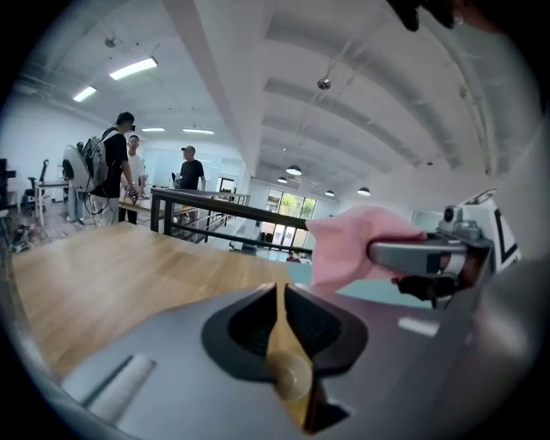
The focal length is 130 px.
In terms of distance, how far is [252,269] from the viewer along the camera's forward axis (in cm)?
62.8

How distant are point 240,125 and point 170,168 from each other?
4.425 m

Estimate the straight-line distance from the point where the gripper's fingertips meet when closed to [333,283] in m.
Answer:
0.069

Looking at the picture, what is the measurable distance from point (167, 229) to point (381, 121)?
15.865 ft

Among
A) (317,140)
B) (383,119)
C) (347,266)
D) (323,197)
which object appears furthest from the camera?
(323,197)

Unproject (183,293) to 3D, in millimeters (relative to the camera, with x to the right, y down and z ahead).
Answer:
(-323, 249, 347)

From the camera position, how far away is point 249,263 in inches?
26.77

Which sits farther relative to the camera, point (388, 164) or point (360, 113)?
point (388, 164)

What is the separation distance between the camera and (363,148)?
3.976 metres

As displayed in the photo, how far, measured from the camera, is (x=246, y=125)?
241.3 cm

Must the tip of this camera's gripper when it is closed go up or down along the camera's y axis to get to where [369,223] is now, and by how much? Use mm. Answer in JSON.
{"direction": "up", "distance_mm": 50}

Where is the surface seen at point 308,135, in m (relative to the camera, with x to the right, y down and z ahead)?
(1.067, -3.100, 4.185)

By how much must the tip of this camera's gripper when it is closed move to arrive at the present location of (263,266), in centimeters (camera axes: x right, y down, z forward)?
(-9.2, 20.1, 56.9)

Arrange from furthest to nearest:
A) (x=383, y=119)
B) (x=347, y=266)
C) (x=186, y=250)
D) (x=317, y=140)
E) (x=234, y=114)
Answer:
(x=317, y=140) > (x=383, y=119) > (x=234, y=114) > (x=186, y=250) > (x=347, y=266)

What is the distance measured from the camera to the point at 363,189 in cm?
465.8

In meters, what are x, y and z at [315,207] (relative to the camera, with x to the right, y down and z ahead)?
(2.127, -0.725, 7.276)

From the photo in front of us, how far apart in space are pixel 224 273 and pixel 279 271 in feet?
0.937

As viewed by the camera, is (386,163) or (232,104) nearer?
(232,104)

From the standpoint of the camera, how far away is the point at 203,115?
11.154 feet

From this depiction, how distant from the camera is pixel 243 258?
0.712 meters

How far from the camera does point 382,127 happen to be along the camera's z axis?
2.648 metres

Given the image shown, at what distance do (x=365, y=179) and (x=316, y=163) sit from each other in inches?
109.54

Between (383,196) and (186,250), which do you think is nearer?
(186,250)

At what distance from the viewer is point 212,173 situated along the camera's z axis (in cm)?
485.0

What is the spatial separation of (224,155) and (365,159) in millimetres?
5964

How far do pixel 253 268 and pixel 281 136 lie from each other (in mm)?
5161

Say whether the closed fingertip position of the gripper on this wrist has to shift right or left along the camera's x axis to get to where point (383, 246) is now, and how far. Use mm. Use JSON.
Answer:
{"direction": "right", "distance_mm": 106}
